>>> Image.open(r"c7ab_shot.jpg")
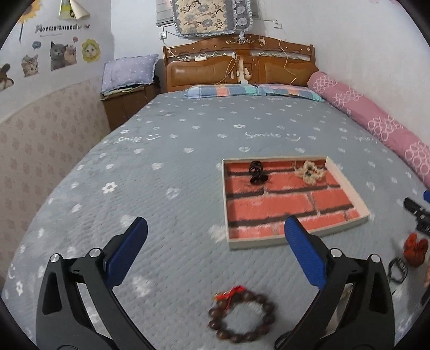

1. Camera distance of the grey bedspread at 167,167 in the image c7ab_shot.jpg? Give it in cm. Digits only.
48.9
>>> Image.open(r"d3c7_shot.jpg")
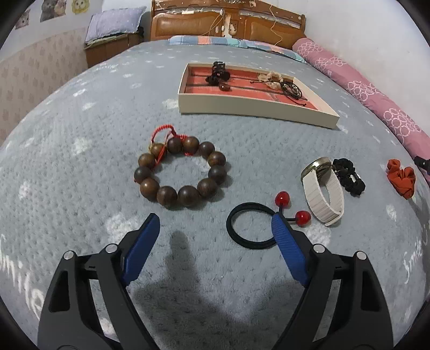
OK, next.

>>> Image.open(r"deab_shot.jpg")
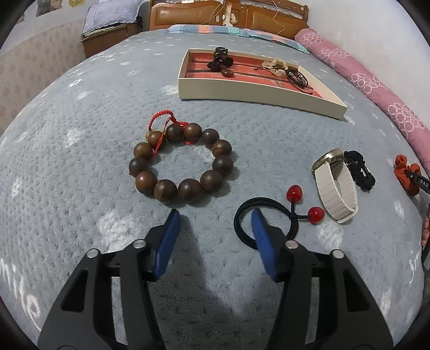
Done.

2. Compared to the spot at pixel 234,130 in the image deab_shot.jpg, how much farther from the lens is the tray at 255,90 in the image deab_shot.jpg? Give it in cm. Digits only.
3.3
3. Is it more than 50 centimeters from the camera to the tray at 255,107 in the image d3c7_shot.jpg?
No
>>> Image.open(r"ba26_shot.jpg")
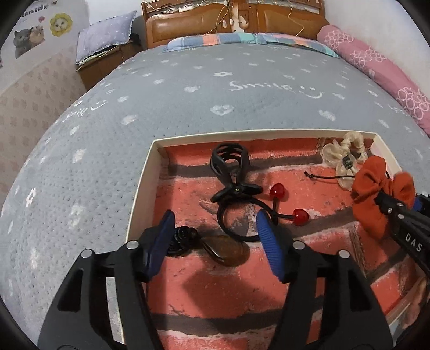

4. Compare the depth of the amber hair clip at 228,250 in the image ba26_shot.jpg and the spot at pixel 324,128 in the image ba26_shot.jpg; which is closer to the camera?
amber hair clip at 228,250 in the image ba26_shot.jpg
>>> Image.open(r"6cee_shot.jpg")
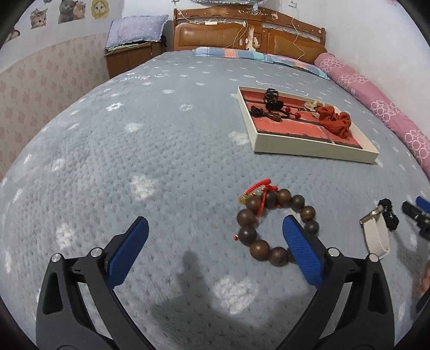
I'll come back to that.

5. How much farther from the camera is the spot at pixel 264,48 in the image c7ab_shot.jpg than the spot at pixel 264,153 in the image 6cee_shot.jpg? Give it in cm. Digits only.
118.6
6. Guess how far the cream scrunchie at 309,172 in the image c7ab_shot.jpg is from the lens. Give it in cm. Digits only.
39.6
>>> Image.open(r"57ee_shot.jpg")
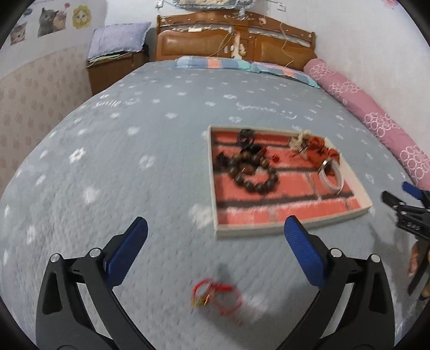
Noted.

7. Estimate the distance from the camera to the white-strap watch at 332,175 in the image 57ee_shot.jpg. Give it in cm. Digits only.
32.0
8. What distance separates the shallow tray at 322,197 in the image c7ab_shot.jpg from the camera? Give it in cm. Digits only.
34.5
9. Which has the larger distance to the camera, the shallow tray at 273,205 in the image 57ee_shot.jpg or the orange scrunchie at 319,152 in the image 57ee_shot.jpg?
orange scrunchie
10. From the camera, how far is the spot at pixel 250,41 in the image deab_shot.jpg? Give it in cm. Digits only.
89.2
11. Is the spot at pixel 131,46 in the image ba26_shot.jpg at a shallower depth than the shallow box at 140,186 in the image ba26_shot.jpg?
No
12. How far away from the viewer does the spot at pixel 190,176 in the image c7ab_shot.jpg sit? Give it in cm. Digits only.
44.9
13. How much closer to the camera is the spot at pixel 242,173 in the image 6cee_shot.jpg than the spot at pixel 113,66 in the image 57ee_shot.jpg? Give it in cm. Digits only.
94.8
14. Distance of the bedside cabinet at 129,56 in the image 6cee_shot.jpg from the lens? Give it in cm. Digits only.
125.4
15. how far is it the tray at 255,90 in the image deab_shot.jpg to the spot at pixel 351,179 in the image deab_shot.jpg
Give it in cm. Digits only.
18.3
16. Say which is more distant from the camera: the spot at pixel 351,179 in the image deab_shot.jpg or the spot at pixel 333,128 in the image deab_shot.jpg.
spot at pixel 333,128 in the image deab_shot.jpg
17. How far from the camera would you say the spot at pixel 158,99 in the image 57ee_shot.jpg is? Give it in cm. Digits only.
56.1
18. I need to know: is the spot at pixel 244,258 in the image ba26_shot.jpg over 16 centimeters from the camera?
No
